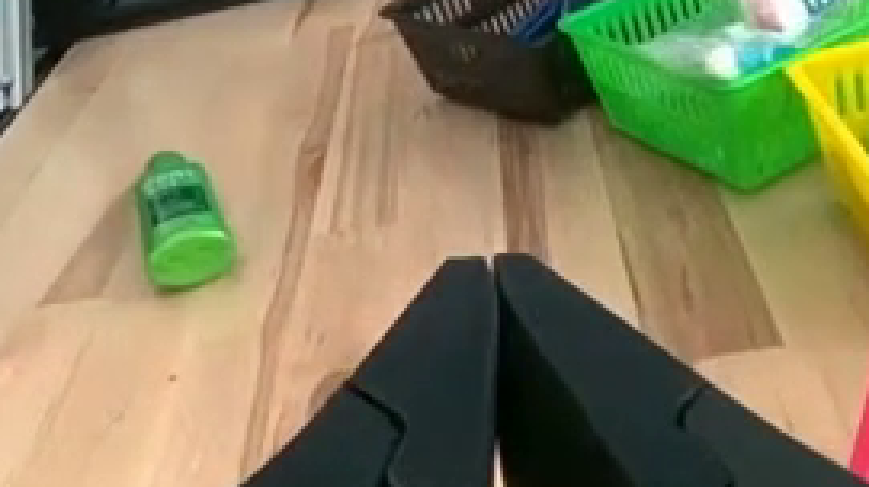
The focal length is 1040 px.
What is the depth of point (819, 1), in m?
0.44
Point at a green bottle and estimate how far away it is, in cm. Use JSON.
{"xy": [187, 241], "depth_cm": 45.3}
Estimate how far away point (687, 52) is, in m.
0.41
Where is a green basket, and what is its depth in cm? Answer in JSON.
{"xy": [729, 126], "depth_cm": 39.7}
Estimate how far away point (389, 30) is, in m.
0.68
